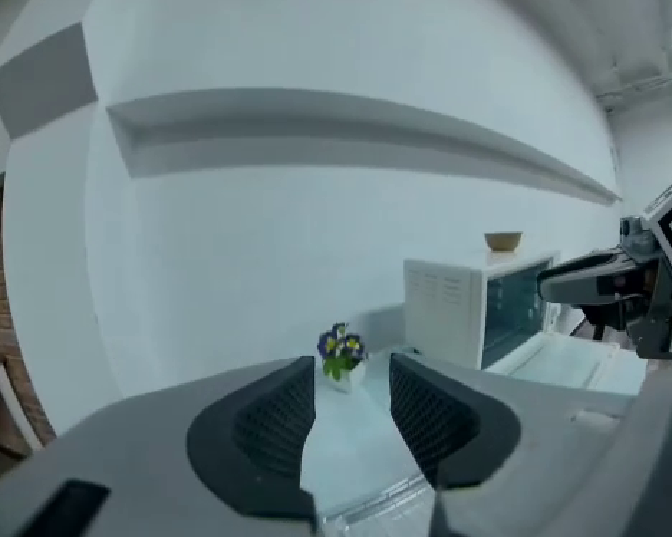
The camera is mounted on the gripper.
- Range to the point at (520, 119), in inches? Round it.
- 26 inches
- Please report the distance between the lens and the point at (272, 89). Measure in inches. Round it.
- 17 inches
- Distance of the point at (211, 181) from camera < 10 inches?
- no
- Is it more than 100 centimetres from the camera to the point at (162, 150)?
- no
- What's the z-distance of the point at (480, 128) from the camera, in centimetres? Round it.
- 61 centimetres
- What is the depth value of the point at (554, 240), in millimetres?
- 1054 millimetres
